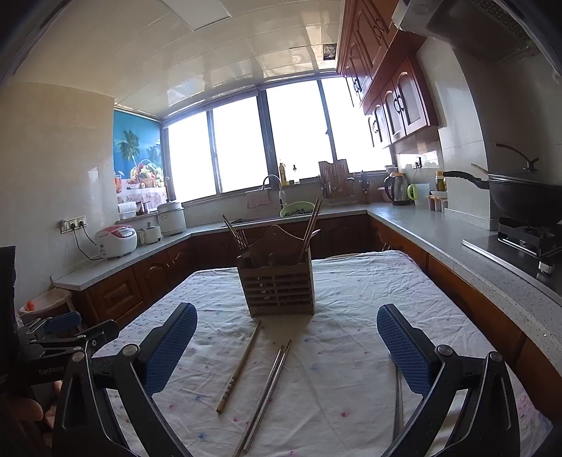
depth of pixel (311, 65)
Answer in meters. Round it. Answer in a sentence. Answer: I'd say 1.7 m.
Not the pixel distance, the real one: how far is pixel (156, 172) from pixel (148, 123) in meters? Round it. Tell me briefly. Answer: approx 0.7 m
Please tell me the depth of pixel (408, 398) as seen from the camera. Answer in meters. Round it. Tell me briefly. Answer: 0.2 m or so.
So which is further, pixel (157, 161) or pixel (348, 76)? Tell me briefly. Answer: pixel (157, 161)
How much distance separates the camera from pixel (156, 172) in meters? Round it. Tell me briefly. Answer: Depth: 2.2 m.
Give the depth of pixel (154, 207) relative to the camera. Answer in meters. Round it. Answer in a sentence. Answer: Pixel (154, 207) sits about 2.1 m away.
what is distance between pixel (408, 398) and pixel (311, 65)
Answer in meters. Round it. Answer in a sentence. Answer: It comes to 2.5 m.
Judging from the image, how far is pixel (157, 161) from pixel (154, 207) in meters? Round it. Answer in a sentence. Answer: I'd say 0.6 m.
